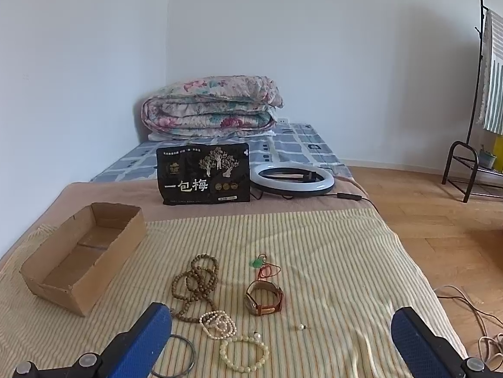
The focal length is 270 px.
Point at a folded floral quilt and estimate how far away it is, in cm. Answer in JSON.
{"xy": [212, 107], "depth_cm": 124.1}
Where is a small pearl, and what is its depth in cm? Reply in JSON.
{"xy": [302, 327], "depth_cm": 35.0}
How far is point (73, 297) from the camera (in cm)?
29.8
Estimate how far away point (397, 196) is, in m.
1.55
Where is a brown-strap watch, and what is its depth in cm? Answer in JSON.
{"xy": [264, 297], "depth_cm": 40.4}
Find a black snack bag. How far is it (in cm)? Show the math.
Location: (204, 174)
Edge pixels: (202, 144), (204, 204)
Apparent size = sqrt((204 - 202)**2 + (204 - 144)**2) = 60 px
Actual size ~ 15.0 cm
Distance from the camera = focal length * actual size / apparent size = 270 * 15.0 / 60 = 67.5 cm
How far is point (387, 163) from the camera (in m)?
1.97
